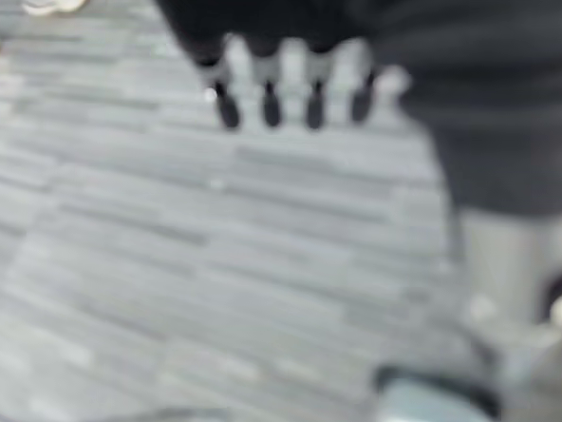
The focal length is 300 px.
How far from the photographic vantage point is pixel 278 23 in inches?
3.49

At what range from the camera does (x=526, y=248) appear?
123 millimetres

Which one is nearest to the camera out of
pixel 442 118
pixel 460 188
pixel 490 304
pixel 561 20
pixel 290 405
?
pixel 561 20

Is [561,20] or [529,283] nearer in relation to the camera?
[561,20]

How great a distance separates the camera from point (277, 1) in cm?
8.3

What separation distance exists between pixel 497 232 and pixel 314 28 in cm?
11.0

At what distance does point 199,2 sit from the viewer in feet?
0.279

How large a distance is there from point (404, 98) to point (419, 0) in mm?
22

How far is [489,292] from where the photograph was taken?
0.149 metres

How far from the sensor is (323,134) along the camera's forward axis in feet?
1.966

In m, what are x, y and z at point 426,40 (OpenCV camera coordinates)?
(0.035, -0.040, 0.072)

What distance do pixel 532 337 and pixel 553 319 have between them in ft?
0.066

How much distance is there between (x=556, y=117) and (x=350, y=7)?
0.221ft

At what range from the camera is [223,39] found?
0.313ft

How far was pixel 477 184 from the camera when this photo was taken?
116 mm

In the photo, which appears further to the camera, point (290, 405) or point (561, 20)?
point (290, 405)

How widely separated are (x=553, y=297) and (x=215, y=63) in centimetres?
18.3

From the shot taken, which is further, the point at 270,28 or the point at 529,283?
the point at 529,283

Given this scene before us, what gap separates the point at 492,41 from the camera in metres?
0.081

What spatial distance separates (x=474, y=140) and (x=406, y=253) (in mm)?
431

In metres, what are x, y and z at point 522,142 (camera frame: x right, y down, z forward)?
(0.079, -0.022, 0.095)

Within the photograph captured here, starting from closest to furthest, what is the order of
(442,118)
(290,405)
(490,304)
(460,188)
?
(442,118)
(460,188)
(490,304)
(290,405)

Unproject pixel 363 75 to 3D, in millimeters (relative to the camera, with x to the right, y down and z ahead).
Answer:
(29, -47, 106)
